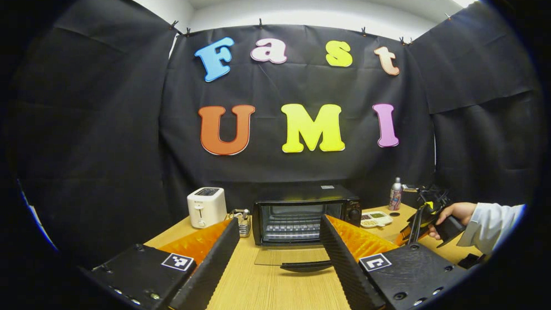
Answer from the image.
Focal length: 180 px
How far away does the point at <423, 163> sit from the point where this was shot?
I'd say 812 millimeters.
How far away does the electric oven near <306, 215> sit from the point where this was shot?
I'd say 679 millimeters.
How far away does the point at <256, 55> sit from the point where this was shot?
I'd say 894 millimeters.
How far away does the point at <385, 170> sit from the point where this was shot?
I'd say 865 millimeters.
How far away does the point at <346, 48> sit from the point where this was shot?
I'd say 900 millimeters.
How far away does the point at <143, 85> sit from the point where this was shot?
I'd say 664 millimeters.
